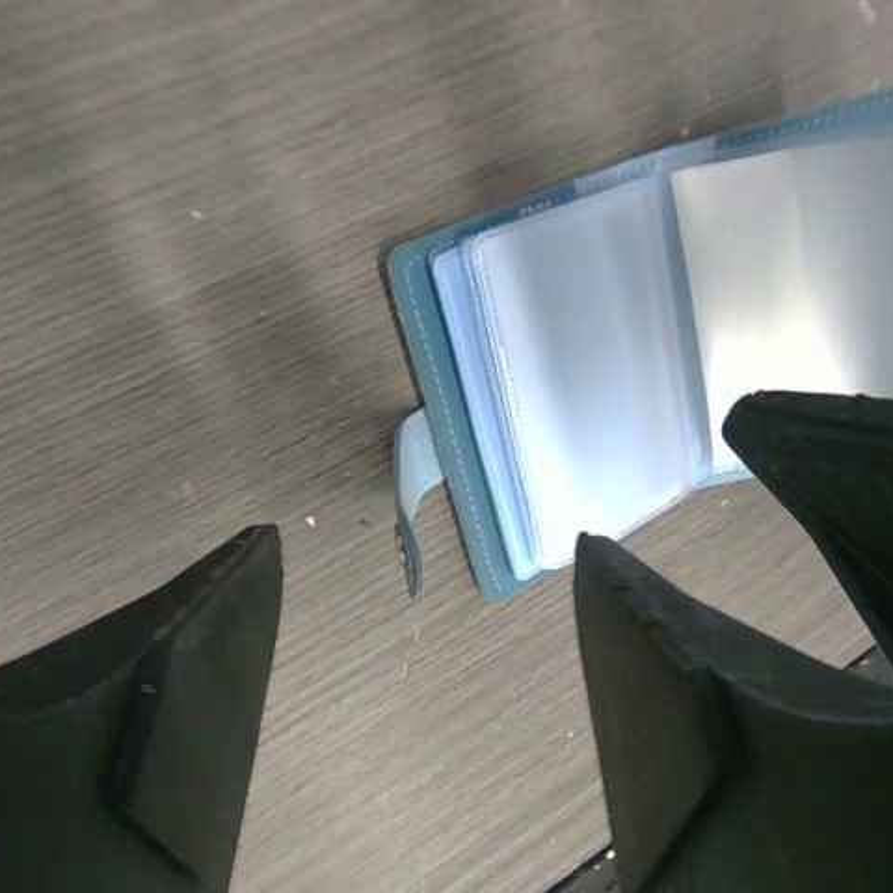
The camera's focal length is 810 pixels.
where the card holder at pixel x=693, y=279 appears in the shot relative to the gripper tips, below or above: above
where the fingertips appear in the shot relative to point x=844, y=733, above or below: above
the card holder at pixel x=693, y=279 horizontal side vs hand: right
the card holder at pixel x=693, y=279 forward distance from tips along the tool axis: 4 inches
